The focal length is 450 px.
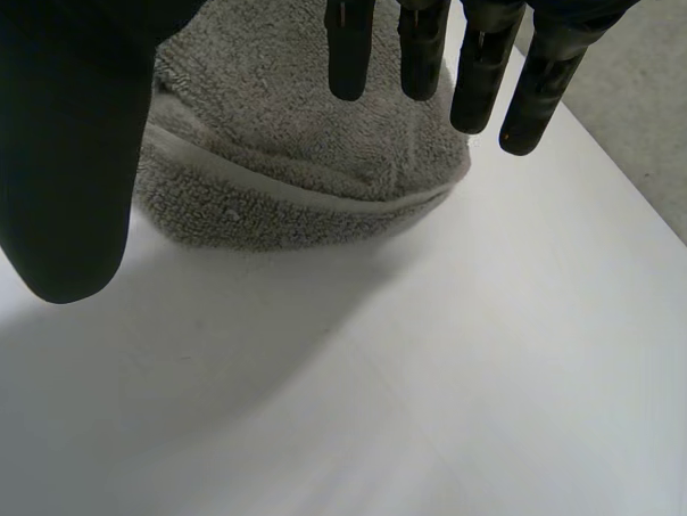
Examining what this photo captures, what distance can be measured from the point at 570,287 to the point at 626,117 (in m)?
0.30

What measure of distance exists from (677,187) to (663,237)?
0.219 ft

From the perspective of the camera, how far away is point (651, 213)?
56.9 cm

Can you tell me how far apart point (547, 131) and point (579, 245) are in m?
0.16

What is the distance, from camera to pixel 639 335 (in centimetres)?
41.5

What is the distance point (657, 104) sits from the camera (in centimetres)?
54.1

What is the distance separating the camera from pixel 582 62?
0.57 meters

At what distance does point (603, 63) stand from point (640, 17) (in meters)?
0.06

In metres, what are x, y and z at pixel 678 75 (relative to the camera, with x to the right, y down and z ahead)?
(0.387, -0.211, 0.520)

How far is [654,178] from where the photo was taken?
0.57 meters

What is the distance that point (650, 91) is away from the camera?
21.32 inches

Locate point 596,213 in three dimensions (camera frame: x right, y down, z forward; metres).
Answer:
(0.280, -0.049, 0.499)

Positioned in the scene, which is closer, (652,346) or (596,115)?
(652,346)

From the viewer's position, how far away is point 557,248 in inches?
16.87

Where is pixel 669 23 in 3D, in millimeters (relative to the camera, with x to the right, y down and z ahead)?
(367, -265, 507)

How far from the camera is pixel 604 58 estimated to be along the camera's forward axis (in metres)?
0.56

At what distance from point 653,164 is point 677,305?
0.19 meters

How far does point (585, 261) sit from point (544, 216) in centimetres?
5.8

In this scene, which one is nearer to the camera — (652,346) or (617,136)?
(652,346)

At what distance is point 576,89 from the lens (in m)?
0.58
